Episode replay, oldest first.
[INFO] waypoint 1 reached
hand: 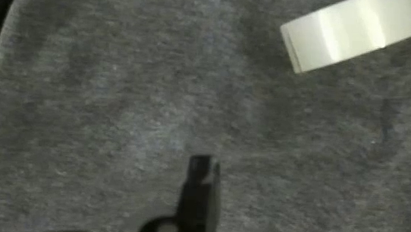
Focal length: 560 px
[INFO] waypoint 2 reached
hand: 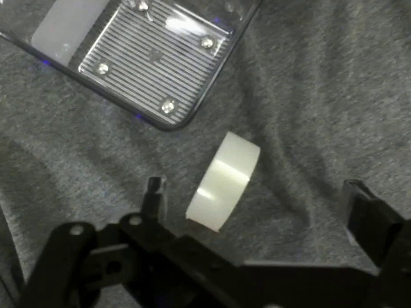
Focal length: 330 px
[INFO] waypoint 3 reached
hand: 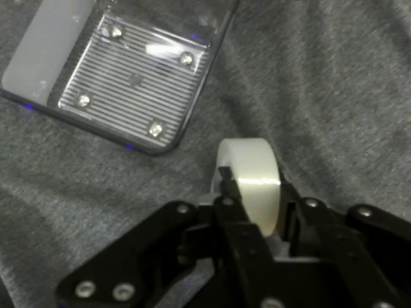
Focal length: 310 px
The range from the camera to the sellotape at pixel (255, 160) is 17 centimeters.
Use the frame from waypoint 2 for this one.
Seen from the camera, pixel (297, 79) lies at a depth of 22 centimeters.
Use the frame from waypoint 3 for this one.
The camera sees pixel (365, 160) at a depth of 20 centimeters.
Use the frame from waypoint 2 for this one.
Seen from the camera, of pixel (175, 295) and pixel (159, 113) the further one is pixel (159, 113).
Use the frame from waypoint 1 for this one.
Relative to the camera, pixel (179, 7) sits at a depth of 24 centimeters.
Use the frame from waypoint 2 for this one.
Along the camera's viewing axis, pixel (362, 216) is 14 centimeters out.
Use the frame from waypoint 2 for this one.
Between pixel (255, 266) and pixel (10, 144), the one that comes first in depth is pixel (255, 266).
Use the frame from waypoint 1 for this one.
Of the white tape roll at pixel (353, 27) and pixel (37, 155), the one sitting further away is pixel (37, 155).
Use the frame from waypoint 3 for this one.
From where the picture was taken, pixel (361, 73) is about 21 centimeters away.
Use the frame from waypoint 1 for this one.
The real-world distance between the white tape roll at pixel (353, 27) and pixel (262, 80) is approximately 5 centimeters.
